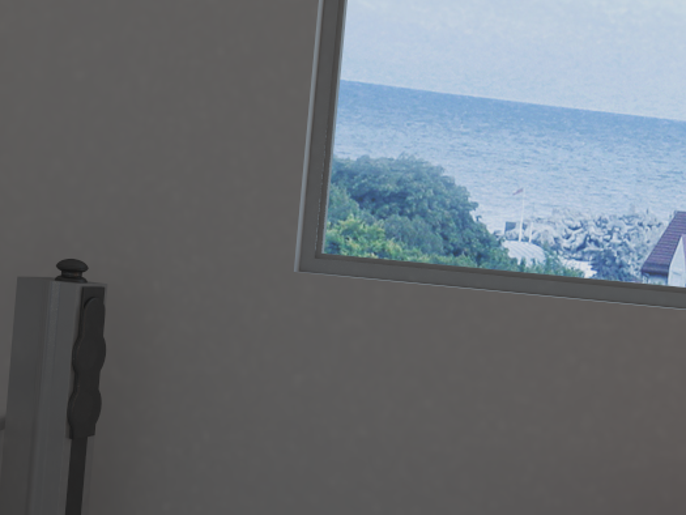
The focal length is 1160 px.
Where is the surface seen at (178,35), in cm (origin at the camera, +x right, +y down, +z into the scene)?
(-57, -76, 398)

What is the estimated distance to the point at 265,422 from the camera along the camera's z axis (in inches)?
155

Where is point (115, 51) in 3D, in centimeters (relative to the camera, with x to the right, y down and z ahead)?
(-79, -71, 401)

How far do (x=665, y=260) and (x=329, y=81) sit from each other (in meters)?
1.28

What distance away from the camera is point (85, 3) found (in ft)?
13.2

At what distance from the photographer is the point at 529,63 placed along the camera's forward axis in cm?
395

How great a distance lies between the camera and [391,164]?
4.01 m

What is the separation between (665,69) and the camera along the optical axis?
390 cm

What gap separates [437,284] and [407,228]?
0.73 feet

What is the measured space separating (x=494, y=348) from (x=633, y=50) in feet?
3.58

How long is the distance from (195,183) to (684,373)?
1732 millimetres

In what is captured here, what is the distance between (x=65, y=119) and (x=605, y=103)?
1850mm

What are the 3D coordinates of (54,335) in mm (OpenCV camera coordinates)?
(-900, 242, 3571)

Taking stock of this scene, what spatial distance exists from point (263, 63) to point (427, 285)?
0.94 m

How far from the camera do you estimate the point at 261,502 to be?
12.9ft

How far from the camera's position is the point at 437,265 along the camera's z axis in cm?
398

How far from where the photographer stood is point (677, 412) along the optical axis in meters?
3.76

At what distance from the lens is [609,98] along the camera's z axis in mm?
3917
